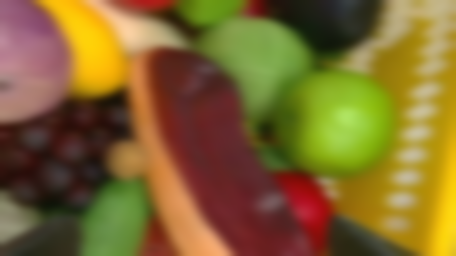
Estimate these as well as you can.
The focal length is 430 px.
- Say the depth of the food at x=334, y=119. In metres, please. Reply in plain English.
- Relative to the camera, the food at x=334, y=119 sits at a depth of 0.278 m.
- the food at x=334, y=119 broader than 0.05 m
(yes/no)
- yes
